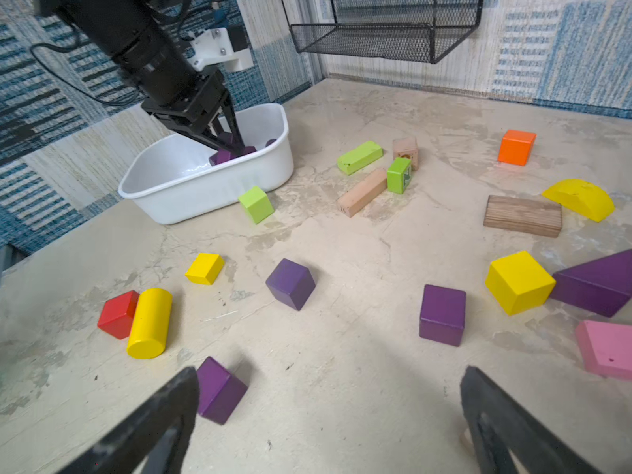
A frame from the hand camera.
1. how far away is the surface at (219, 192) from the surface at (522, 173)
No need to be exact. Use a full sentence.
Taking depth into account, the surface at (522, 173) and the surface at (219, 192) are 38 centimetres apart.
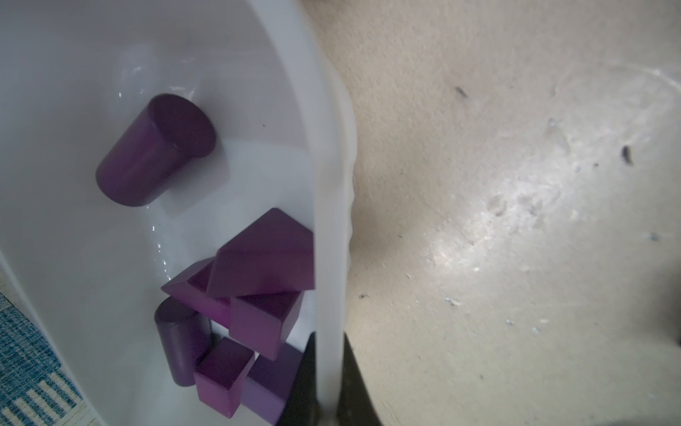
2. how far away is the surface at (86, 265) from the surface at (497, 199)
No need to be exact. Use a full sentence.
Taking depth into account, the surface at (497, 199) and the surface at (86, 265) are 21 centimetres apart.
